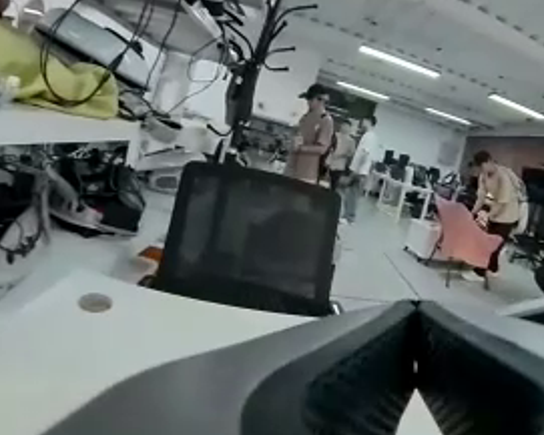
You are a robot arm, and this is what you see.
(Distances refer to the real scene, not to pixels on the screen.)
how far between point (458, 145) and point (157, 281)
4.78 m
Figure out whether point (348, 249) or point (257, 267) is nearer the camera.
point (257, 267)
Point (157, 281) is how far from the camera?
0.87 m
For the log: distance between point (257, 267) and point (384, 209)?
4.03 m
is the camera less than 3.3 m away from point (458, 145)
Yes or no?
no
Quick one: depth of point (432, 233)?
3.05 m
